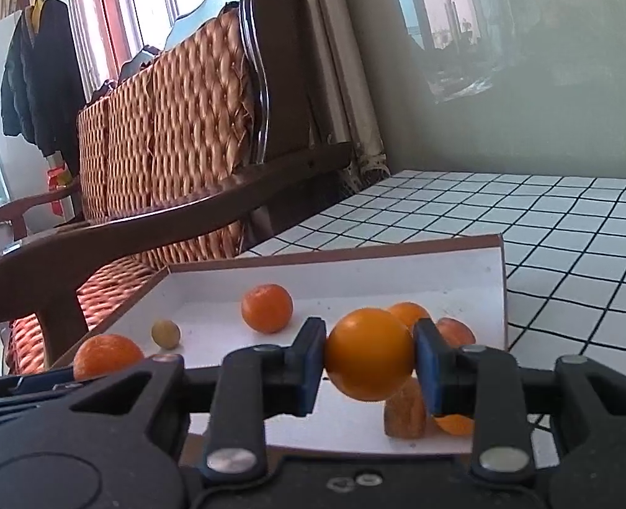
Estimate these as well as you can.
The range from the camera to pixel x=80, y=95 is 201.1cm.
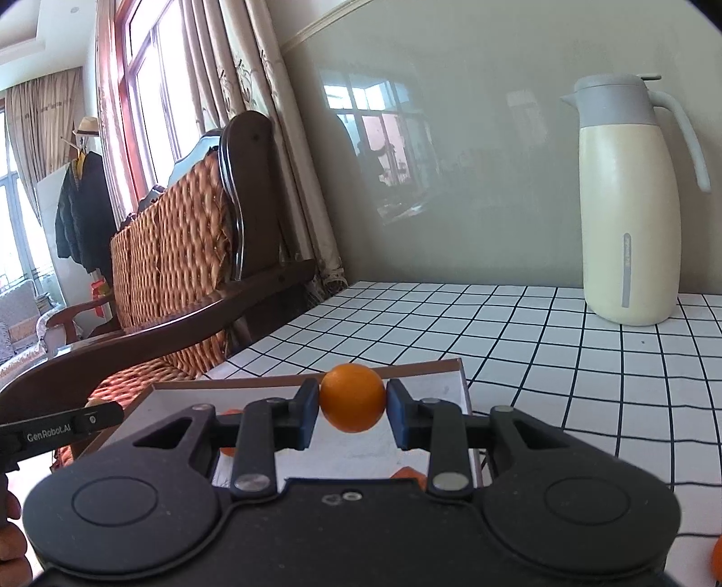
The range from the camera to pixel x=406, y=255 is 61.6cm.
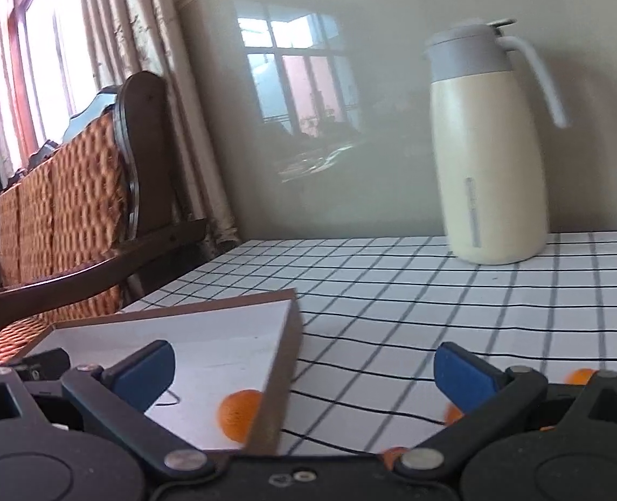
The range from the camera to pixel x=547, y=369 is 24.7cm.
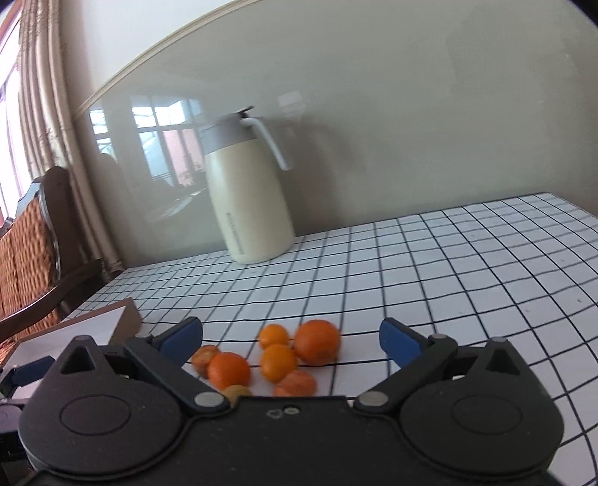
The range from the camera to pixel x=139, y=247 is 75.4cm.
